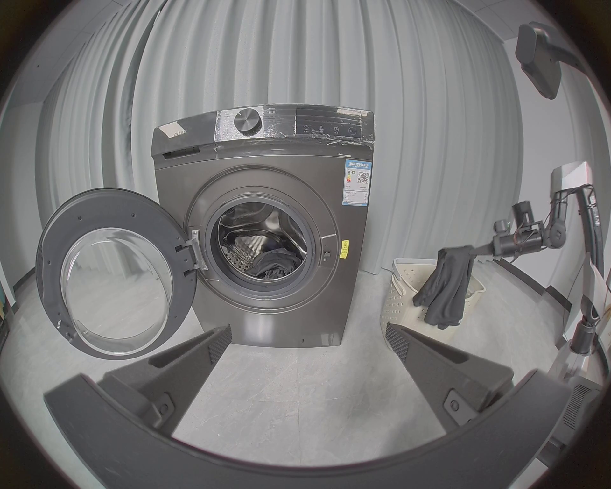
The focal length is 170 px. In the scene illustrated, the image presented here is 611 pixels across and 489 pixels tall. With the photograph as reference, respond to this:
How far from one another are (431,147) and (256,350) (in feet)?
4.969

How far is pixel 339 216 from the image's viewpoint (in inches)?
16.14

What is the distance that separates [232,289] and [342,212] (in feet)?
1.351

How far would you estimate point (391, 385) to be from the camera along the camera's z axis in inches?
17.96

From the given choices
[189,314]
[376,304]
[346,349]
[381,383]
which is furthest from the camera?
[376,304]

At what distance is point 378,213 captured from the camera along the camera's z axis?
3.321ft

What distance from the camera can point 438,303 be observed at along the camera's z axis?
399 mm

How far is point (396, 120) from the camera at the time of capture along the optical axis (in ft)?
2.445

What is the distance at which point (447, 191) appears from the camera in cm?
95.4

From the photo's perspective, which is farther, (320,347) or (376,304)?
(376,304)

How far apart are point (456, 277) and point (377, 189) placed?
0.749 m

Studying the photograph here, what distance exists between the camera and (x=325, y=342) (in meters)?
0.616

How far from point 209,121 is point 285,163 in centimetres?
21.9

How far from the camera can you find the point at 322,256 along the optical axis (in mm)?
461

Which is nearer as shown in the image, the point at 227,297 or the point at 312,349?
the point at 227,297

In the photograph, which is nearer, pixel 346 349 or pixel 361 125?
pixel 361 125

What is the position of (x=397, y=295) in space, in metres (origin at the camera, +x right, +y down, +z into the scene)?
(0.366, 0.210, 0.587)

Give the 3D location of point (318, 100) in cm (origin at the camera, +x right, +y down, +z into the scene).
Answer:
(6.9, -75.8, 70.7)

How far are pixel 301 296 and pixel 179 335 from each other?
664 millimetres

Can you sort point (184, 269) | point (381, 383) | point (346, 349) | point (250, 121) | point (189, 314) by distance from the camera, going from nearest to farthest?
point (250, 121)
point (184, 269)
point (381, 383)
point (346, 349)
point (189, 314)

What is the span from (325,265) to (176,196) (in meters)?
0.468

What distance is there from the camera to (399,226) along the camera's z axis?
104.1cm

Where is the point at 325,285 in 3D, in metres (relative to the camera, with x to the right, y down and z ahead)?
(0.062, 0.131, 0.497)
